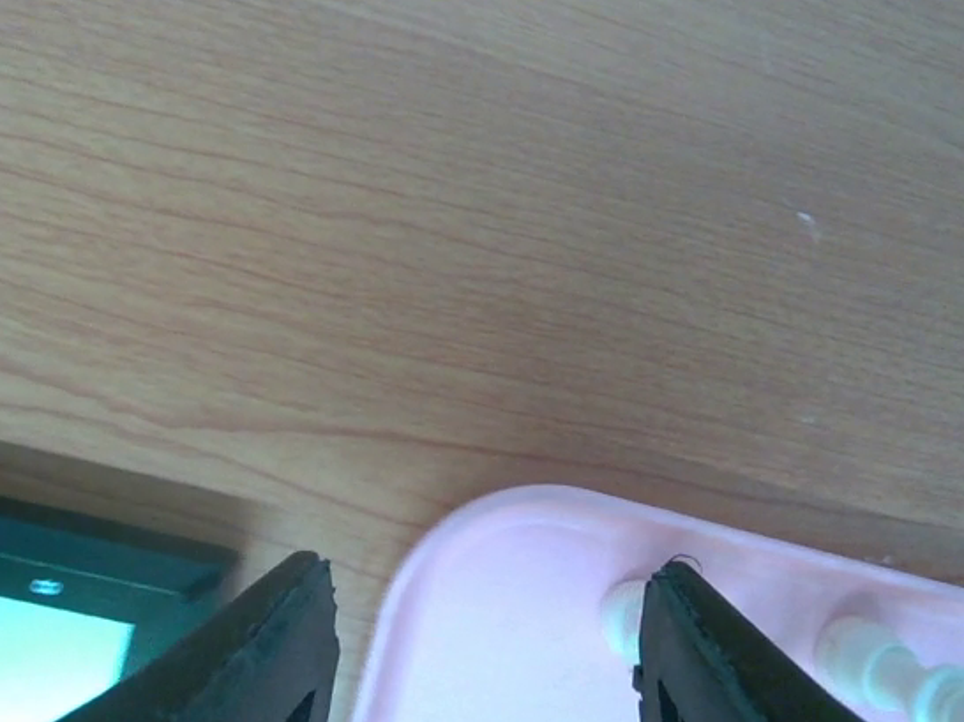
Calculate the end-effector-frame translation, excluding approach, that aligns the gripper with the neighbour at 913,685. [m]
Answer:
Right by 0.081 m; down by 0.043 m.
Given the gripper's current pointing direction, how far ahead of the fingertips is the neighbour at 913,685 (m)?
Answer:
About 0.022 m.
